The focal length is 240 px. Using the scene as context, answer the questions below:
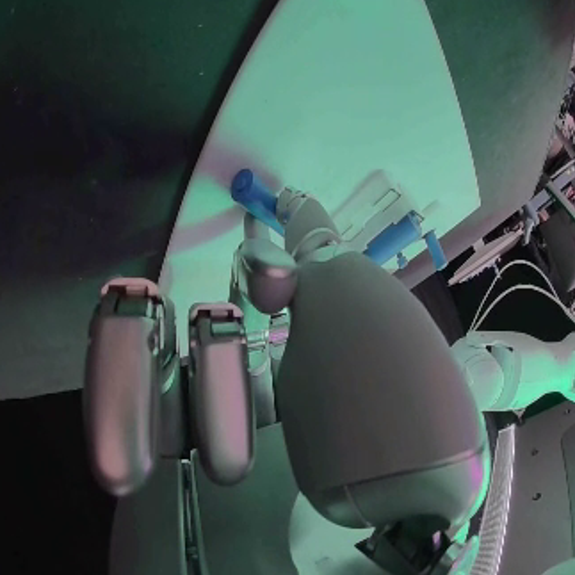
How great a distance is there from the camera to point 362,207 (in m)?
0.165

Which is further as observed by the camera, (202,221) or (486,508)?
(486,508)

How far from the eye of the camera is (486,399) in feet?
0.877

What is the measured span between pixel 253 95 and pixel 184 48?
3.1 centimetres

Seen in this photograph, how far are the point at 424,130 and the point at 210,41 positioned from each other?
0.133m

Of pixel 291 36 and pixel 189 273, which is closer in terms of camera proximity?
pixel 291 36

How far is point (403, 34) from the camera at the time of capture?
7.4 centimetres

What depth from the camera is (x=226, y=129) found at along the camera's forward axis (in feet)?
0.305

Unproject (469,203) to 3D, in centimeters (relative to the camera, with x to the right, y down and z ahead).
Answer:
(24.7, -9.2, 26.0)

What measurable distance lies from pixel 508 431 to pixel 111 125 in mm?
3849

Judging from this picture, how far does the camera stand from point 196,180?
0.109 meters

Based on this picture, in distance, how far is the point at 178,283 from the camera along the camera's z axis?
0.178 m

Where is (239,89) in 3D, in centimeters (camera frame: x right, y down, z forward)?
(-2.0, -6.1, 8.1)

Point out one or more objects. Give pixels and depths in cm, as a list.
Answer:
- small blue peg (257, 189): 11.7 cm

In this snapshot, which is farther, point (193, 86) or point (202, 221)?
point (202, 221)

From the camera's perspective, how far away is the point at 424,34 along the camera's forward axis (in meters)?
0.074

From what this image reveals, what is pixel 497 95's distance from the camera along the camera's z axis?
0.368 feet
